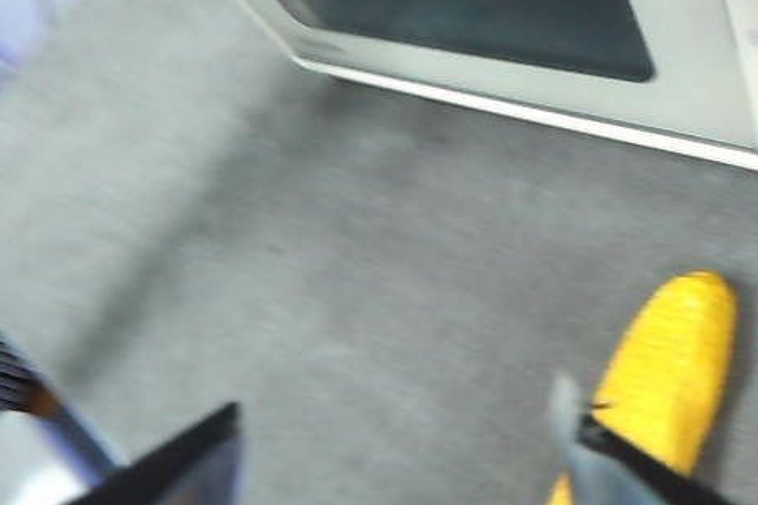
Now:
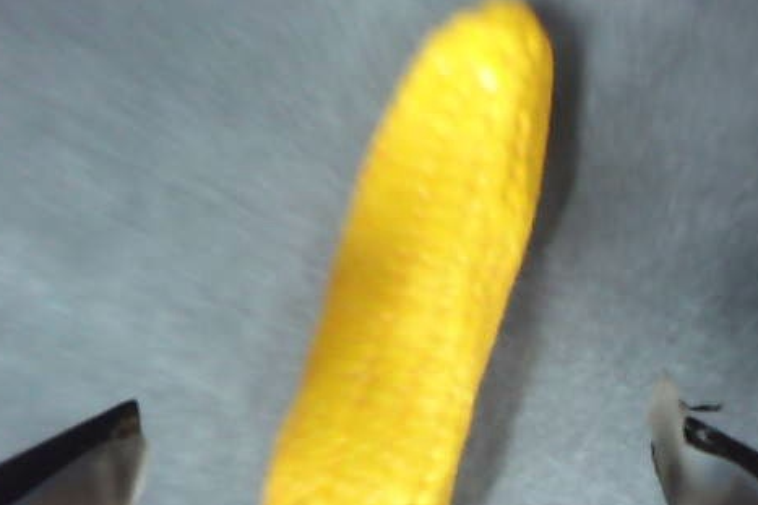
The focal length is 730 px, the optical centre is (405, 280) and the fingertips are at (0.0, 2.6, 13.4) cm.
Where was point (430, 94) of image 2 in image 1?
[658, 309]
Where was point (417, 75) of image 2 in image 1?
[652, 302]
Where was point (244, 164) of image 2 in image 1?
[550, 355]
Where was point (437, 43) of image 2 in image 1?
[664, 287]
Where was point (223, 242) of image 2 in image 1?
[531, 397]
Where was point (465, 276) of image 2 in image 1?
[670, 398]
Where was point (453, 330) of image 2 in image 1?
[662, 426]
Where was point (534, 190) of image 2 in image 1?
[718, 363]
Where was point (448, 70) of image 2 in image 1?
[668, 298]
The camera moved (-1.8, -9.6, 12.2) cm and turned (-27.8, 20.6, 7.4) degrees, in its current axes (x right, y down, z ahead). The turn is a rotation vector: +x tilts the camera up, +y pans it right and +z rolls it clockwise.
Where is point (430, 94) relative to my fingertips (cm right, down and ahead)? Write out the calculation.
In image 1: (658, 309)
Lens distortion: small
Without the rotation = (658, 309) rotated by (27.8, -20.6, -7.4) degrees = (371, -81)
Disparity in y = -81 - 94 = -175 px
Pixels from centre = -81 - 280 = -361 px
Depth = (focal length * move down - pixels from centre * move ahead) / disparity = (730 * (-9.6) - (-361) * 12.2) / (-175) = (-7008 - (-4404.2)) / (-175) = -2603.8 / (-175) = 14.9 cm
Right of the camera = (x - centre x) * depth / focal length = (430 - 405) * 14.9 / 730 = 0.5 cm
Down from the camera = (y - centre y) * depth / focal length = (94 - 280) * 14.9 / 730 = -3.8 cm
From the fingertips = (right, down, depth) - fingertips = (0.5, -3.8, 14.9) - (0.0, 2.6, 13.4) = (0.5, -6.4, 1.5) cm
Between the fingers? no
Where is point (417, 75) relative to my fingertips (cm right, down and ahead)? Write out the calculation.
In image 1: (652, 302)
Lens distortion: small
Without the rotation = (652, 302) rotated by (27.8, -20.6, -7.4) degrees = (365, -89)
Disparity in y = -89 - 75 = -164 px
Pixels from centre = -89 - 280 = -369 px
Depth = (focal length * move down - pixels from centre * move ahead) / disparity = (730 * (-9.6) - (-369) * 12.2) / (-164) = (-7008 - (-4501.8)) / (-164) = -2506.2 / (-164) = 15.3 cm
Right of the camera = (x - centre x) * depth / focal length = (417 - 405) * 15.3 / 730 = 0.3 cm
Down from the camera = (y - centre y) * depth / focal length = (75 - 280) * 15.3 / 730 = -4.3 cm
From the fingertips = (right, down, depth) - fingertips = (0.3, -4.3, 15.3) - (0.0, 2.6, 13.4) = (0.3, -6.9, 1.9) cm
Between the fingers? no
